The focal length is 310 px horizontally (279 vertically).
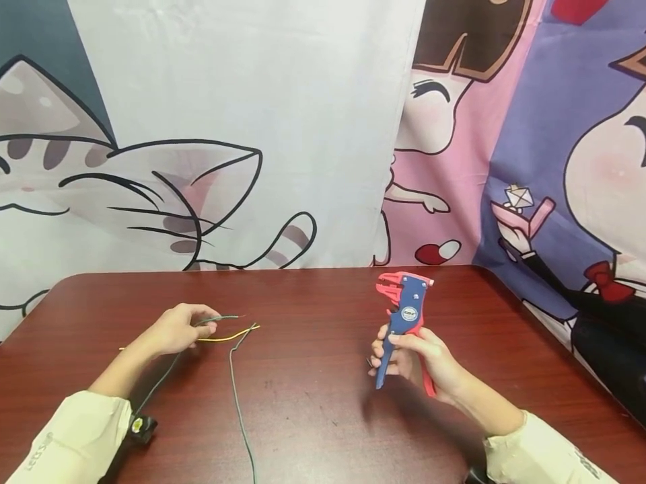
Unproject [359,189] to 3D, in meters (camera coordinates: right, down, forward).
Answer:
(0.074, -0.120, 0.646)

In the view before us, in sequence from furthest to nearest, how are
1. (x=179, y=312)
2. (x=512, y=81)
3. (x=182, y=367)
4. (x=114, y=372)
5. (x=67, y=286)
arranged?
(x=67, y=286) → (x=512, y=81) → (x=182, y=367) → (x=179, y=312) → (x=114, y=372)

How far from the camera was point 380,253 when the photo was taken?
29.97 inches

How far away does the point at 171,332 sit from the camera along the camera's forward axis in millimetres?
426

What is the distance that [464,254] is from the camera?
80.6 cm

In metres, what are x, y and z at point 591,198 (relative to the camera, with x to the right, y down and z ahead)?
(0.401, -0.073, 0.479)

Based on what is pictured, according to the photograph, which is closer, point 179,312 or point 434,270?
point 179,312

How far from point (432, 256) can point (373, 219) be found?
0.674 feet

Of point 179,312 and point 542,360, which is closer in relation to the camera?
point 179,312

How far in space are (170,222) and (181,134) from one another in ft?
0.67

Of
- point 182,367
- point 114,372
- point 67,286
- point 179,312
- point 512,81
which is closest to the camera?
point 114,372

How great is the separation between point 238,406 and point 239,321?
0.17 meters

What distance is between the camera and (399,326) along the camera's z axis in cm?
41.8

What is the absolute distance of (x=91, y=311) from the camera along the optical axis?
0.61 metres

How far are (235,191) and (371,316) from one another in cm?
38.1

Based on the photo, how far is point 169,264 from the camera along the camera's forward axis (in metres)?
0.69

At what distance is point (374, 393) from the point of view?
493mm

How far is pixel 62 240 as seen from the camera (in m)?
0.61

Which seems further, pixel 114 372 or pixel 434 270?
pixel 434 270

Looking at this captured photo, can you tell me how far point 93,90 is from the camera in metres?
0.48

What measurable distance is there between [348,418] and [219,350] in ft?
0.80

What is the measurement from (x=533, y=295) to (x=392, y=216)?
342 mm

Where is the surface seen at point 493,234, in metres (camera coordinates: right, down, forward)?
(0.388, -0.020, 0.727)
